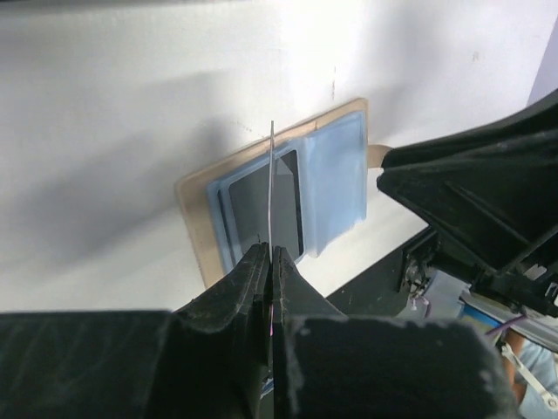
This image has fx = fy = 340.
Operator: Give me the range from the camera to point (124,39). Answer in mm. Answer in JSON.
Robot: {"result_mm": 133}
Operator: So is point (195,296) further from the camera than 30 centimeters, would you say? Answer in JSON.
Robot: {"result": false}
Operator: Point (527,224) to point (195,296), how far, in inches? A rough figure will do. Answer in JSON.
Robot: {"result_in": 7}
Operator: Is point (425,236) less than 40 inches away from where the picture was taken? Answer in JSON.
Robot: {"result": true}
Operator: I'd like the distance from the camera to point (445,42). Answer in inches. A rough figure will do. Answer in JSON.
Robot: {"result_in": 12}
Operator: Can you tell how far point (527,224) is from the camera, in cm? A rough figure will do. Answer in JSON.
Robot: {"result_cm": 17}
